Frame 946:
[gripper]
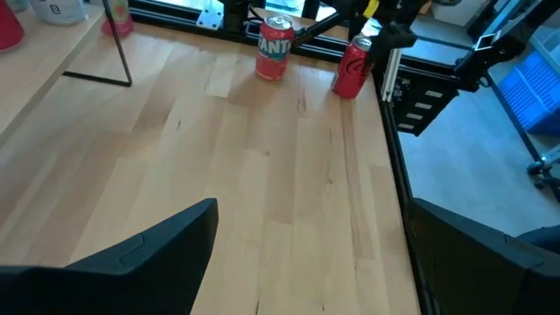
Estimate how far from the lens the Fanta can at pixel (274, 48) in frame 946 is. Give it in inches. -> approx. 21.1 inches
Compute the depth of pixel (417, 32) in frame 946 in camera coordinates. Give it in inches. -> approx. 102.8 inches
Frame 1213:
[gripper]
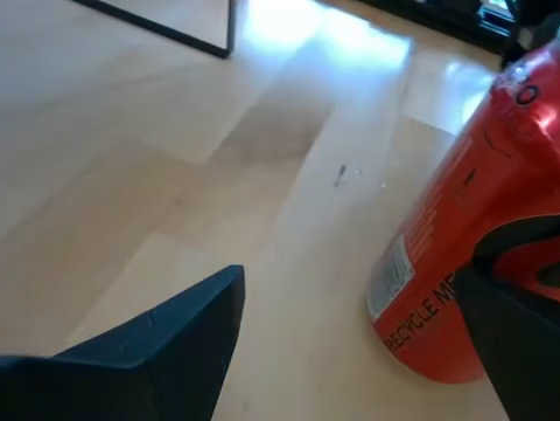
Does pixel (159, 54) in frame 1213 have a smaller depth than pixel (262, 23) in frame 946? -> yes
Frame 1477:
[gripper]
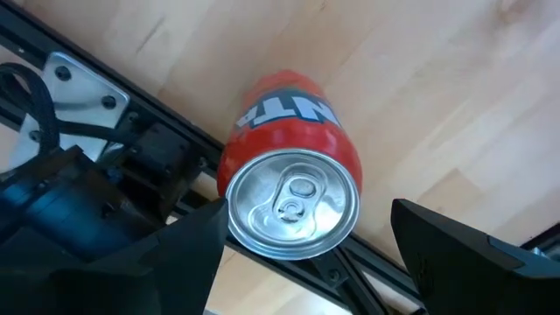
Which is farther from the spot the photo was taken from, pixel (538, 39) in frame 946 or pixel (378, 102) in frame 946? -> pixel (538, 39) in frame 946
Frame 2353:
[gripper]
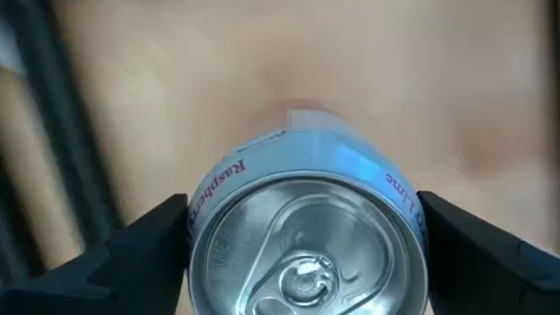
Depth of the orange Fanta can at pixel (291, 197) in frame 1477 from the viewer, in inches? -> approx. 4.4 inches
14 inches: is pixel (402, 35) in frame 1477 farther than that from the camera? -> no
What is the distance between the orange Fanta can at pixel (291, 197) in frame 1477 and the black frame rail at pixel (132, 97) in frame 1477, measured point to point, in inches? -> approx. 5.7 inches
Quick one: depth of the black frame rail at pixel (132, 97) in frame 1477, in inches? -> approx. 7.6 inches
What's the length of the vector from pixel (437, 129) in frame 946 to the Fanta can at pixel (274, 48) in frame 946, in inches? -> approx. 66.7 inches
